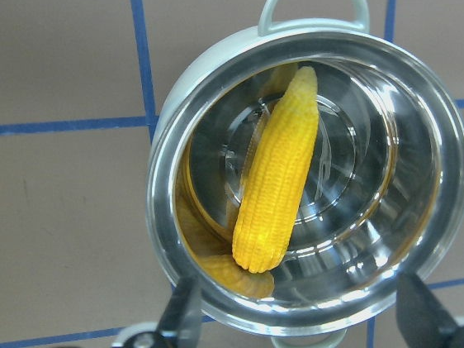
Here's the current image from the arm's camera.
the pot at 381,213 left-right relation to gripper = right
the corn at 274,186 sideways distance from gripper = left by 6 millimetres
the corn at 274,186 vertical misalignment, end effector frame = up by 14 millimetres
